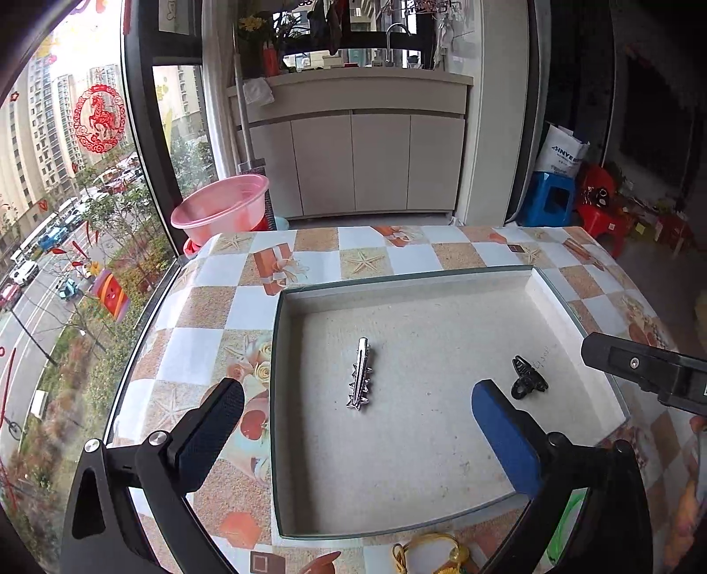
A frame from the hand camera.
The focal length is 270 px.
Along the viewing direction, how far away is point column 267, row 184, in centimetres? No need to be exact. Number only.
85
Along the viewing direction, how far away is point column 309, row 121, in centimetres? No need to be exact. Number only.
107
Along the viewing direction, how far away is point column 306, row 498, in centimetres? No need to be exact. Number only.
15
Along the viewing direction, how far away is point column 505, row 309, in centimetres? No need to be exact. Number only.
27
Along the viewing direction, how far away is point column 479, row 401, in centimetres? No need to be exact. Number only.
10
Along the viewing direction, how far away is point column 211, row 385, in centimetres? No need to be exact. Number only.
21
